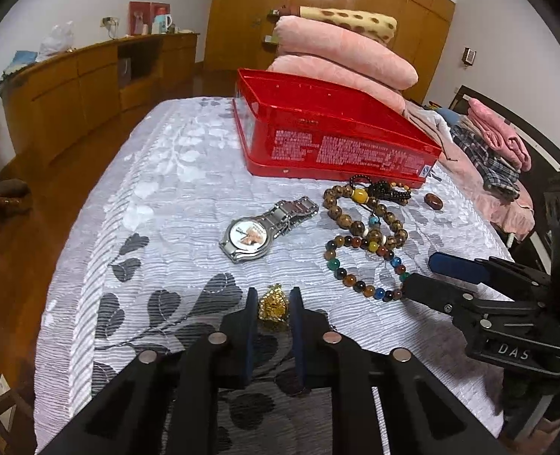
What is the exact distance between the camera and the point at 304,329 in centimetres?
8.3

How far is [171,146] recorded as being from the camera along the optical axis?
0.220 metres

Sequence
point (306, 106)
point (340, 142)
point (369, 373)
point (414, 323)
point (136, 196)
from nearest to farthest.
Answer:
point (369, 373)
point (414, 323)
point (136, 196)
point (340, 142)
point (306, 106)

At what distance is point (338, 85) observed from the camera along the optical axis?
1.181 feet

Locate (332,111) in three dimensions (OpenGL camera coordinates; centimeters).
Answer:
(10.5, 22.7, -40.2)

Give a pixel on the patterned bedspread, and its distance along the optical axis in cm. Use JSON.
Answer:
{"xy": [154, 190], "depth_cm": 17.0}

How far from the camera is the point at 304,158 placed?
20.6 cm

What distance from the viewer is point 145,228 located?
14.1 cm

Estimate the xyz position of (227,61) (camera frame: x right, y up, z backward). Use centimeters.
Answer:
(-83.2, 272.3, -297.7)

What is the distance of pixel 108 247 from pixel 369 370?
16.1 cm

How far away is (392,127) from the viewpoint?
1.076 ft

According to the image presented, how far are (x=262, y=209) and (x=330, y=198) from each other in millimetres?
59

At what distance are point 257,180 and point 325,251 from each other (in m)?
0.091

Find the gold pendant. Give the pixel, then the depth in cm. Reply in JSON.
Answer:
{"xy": [273, 309], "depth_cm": 12.0}

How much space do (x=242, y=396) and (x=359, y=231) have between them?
145 millimetres

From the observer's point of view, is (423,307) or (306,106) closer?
(423,307)

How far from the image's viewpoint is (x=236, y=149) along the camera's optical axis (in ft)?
0.786

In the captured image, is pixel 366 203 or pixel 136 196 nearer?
pixel 136 196

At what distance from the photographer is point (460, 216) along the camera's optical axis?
265 mm
